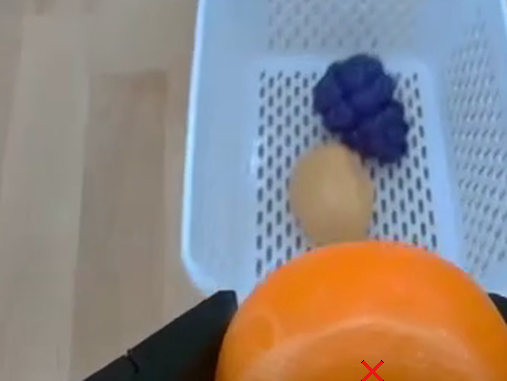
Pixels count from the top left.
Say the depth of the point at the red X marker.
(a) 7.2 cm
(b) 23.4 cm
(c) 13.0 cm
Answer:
a
